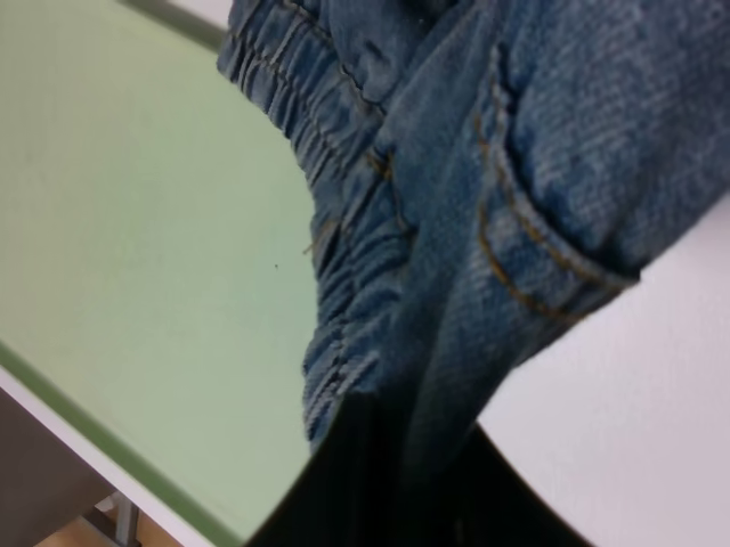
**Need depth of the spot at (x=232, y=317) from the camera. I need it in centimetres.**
It's 35.7 centimetres away.

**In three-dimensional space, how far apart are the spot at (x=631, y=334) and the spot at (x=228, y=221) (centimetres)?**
Looks like 18.9 centimetres.

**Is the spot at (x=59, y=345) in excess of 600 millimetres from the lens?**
nope

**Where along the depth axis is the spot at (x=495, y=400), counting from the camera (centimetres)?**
It's 29.6 centimetres away.

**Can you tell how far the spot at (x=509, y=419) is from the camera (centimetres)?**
About 29.5 centimetres from the camera.

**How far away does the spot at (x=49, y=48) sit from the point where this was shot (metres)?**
Somewhere near 0.367 metres.

